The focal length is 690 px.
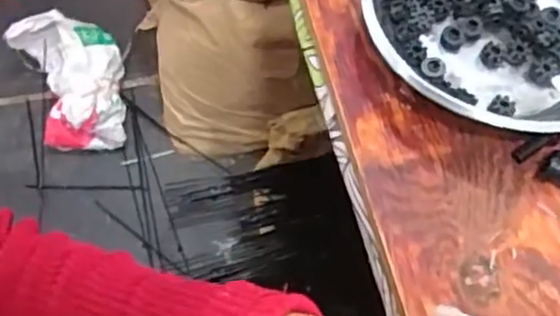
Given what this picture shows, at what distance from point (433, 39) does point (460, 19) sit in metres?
0.031

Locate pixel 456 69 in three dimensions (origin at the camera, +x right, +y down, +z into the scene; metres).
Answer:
(0.142, -0.072, 0.553)

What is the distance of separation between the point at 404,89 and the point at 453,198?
0.312ft

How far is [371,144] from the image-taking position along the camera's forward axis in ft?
1.704

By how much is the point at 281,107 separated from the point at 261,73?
0.337 feet

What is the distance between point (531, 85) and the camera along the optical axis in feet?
1.829

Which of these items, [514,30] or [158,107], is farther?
[158,107]

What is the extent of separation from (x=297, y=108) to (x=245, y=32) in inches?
7.29

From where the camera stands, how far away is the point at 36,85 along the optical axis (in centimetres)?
141.7

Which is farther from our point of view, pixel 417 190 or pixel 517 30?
pixel 517 30

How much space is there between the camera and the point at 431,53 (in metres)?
0.558

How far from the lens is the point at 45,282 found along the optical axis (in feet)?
1.124

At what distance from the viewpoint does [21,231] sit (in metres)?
0.367

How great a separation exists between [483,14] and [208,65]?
649 mm

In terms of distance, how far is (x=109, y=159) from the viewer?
1302 millimetres

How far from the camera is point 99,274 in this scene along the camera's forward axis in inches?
13.78

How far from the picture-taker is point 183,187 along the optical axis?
1.290 metres

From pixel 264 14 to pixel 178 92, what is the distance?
309mm

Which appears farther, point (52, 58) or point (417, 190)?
point (52, 58)

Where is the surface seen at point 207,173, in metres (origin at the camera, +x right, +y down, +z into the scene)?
(-0.140, 0.026, 1.322)

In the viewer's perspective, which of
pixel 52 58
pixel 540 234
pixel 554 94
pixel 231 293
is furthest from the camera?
pixel 52 58

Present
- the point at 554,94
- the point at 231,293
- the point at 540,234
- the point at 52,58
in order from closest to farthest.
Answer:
the point at 231,293 < the point at 540,234 < the point at 554,94 < the point at 52,58

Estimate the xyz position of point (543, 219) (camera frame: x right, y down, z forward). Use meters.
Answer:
(0.189, 0.043, 0.507)
